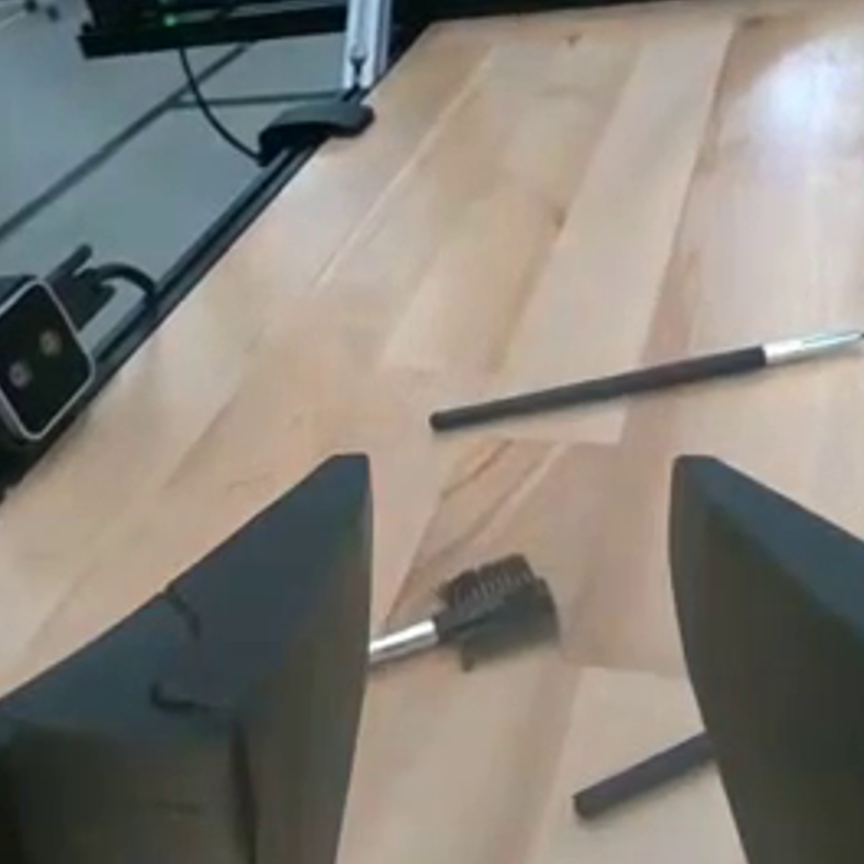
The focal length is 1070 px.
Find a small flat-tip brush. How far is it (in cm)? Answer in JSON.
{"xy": [492, 620], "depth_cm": 26.2}
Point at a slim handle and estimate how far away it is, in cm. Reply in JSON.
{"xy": [610, 803], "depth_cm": 21.8}
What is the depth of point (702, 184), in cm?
43.6
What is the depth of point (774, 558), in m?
0.082
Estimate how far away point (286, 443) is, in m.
0.346
